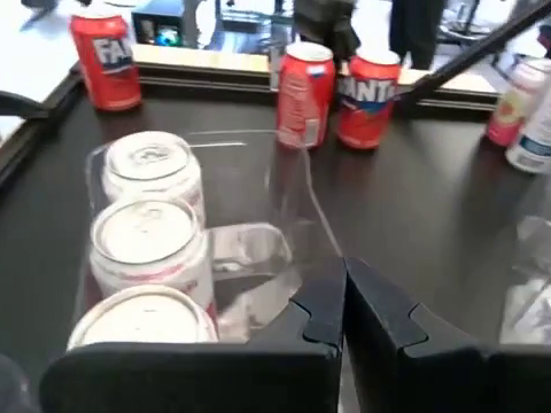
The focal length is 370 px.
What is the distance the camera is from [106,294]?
211 mm

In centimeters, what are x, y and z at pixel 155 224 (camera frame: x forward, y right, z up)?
(21.8, -6.7, -1.0)

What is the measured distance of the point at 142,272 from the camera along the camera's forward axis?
0.20 metres

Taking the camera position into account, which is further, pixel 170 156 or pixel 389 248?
pixel 389 248

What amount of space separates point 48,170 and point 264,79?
34.3 centimetres

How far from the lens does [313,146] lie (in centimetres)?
49.9

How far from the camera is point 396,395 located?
2.33 inches

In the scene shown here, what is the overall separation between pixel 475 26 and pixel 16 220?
12.511 feet

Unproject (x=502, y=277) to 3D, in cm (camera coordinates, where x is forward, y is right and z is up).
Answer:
(36.4, 23.5, -7.3)

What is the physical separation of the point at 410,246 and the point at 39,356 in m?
0.34

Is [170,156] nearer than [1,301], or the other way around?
[170,156]

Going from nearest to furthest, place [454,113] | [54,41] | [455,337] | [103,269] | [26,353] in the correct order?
[455,337]
[103,269]
[26,353]
[454,113]
[54,41]

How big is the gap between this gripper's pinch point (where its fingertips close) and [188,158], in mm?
186

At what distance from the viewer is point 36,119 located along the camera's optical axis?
1.605ft

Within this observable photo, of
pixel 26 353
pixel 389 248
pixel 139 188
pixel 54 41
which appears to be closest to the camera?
pixel 139 188

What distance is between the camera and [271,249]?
374mm

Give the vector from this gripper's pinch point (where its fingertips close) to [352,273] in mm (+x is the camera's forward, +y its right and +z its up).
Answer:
(-19, -1, 4)

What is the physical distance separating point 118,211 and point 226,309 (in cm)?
14.1

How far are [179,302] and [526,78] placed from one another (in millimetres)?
548

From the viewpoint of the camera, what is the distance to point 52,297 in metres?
0.33

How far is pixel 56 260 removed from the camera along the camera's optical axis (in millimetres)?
354

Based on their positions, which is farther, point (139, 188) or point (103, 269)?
point (139, 188)

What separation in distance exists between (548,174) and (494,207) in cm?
13.9

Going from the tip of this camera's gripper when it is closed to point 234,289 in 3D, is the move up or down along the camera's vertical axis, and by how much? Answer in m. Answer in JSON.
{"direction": "down", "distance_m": 0.055}

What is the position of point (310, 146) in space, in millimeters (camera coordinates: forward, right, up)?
(496, 48, 80)

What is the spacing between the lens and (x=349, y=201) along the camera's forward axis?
0.44 meters

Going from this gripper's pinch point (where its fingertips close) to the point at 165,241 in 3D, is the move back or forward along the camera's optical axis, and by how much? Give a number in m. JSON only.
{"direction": "forward", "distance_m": 0.102}
